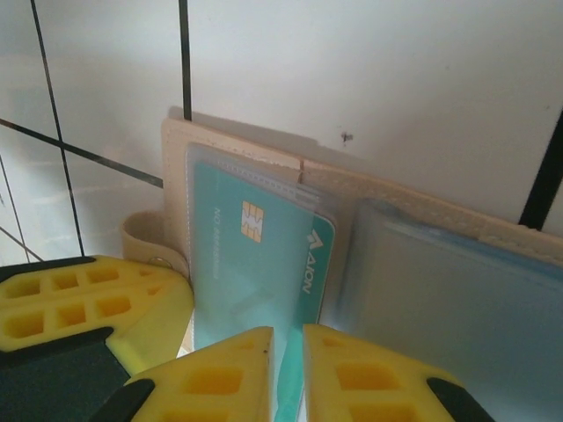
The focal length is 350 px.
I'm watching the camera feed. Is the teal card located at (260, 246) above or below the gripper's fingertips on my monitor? Above.
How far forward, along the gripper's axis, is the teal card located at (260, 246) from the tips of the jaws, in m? About 0.020 metres.
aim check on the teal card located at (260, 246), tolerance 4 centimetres Yes.
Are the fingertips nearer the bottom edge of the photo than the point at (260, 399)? No.
